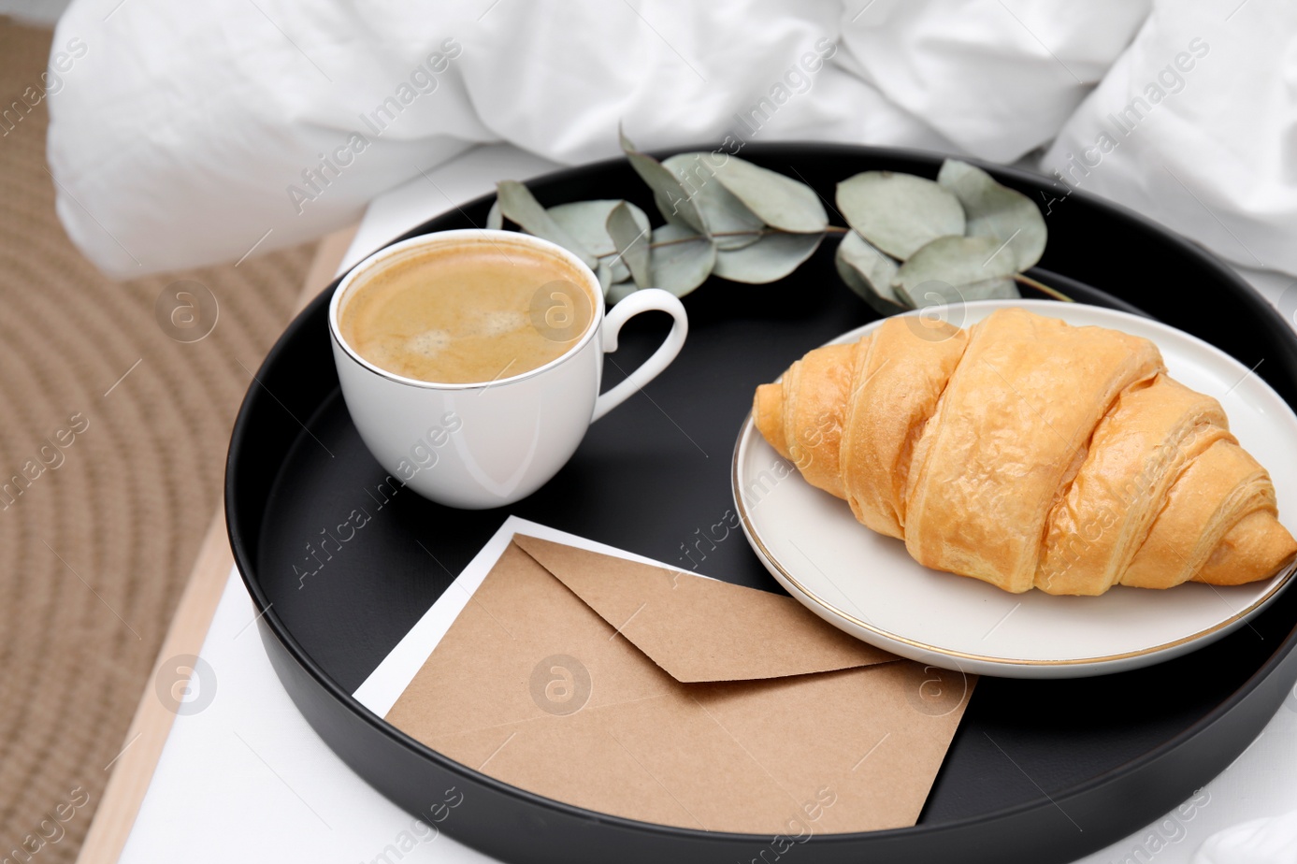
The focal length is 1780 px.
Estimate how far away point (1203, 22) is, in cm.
63.6
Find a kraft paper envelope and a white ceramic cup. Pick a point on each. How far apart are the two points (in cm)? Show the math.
Kraft paper envelope: at (670, 728), depth ≈ 50.4 cm
White ceramic cup: at (505, 409), depth ≈ 52.8 cm
Offset across the image ≈ 10.5 cm
Depth offset = 52.8 − 50.4 = 2.4 cm
Distance = √(offset across the image² + depth offset²) = √(10.5² + 2.4²) = 10.8 cm
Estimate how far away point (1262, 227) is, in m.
0.652
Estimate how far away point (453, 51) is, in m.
0.674
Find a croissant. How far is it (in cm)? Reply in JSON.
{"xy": [1029, 456], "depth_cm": 50.7}
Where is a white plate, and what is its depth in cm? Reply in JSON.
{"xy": [1030, 618], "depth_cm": 52.8}
